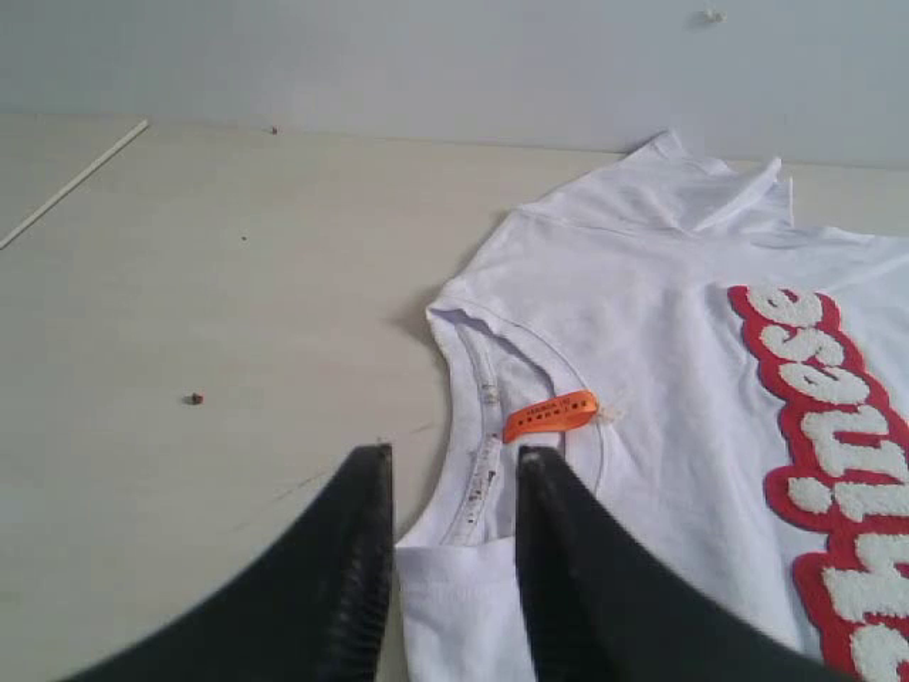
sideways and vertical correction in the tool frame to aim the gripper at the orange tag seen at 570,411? 0.058m right, 0.100m down
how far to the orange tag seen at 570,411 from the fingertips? 0.241m
